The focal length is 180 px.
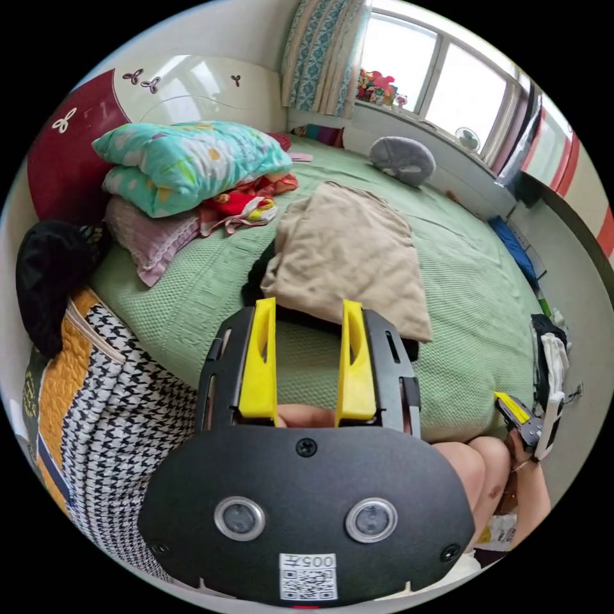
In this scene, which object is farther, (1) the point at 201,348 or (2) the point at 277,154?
(2) the point at 277,154

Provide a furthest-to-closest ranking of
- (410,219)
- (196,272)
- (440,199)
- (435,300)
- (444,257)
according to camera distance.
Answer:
(440,199) → (410,219) → (444,257) → (435,300) → (196,272)

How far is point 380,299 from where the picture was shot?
10.17 inches

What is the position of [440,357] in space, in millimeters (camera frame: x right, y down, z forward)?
(251, 90, 285)

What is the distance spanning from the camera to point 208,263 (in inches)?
11.96

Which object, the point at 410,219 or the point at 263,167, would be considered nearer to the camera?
the point at 263,167

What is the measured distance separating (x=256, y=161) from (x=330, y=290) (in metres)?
0.382

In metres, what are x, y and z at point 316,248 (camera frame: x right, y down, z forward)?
(0.010, -0.088, 0.248)

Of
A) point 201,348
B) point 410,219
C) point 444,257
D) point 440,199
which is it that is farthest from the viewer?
point 440,199

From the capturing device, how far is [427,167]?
0.726m

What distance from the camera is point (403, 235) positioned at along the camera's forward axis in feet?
1.177

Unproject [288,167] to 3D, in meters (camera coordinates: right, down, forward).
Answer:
(-0.063, -0.414, 0.421)

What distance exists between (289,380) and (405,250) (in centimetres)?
33.4

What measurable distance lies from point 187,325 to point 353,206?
0.362m

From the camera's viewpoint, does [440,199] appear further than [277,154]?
Yes

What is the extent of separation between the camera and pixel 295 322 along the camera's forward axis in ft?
0.867

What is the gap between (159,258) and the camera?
24.5 cm

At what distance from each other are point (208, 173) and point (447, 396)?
1.944ft

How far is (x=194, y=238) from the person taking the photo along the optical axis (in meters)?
0.327

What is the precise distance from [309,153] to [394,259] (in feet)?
3.287

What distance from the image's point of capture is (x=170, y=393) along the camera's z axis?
30.3 cm

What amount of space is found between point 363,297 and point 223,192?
374 mm

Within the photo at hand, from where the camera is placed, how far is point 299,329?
0.265 m
